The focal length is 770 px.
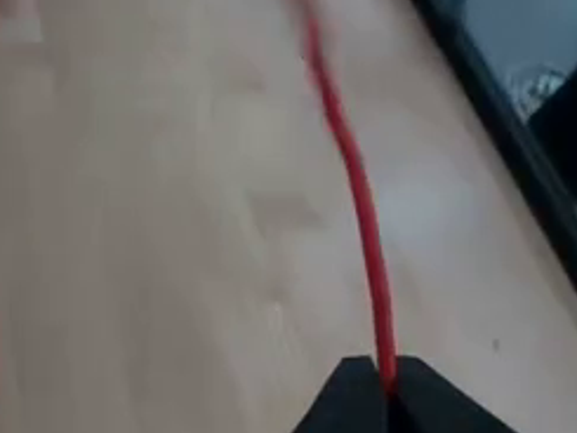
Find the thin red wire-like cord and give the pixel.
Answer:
(366,238)

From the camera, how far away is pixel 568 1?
2915 mm

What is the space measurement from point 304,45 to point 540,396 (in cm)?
26.8

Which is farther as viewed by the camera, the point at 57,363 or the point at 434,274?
the point at 434,274

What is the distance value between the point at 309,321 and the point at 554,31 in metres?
2.604

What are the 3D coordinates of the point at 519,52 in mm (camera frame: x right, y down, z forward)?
(750, -529, 2496)

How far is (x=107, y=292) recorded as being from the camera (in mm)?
336

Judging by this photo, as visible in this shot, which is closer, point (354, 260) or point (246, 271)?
point (246, 271)

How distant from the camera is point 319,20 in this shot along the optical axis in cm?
54.4

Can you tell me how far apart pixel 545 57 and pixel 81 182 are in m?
2.439

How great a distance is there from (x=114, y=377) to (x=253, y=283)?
0.088 metres

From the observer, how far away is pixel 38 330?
12.27 inches

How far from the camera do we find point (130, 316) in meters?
0.334

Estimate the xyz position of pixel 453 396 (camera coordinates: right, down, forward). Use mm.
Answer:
(19, 21, 88)

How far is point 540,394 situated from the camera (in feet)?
1.349

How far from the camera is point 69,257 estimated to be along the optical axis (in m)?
0.339

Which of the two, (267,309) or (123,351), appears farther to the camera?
(267,309)

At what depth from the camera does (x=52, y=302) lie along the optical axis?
0.322 m
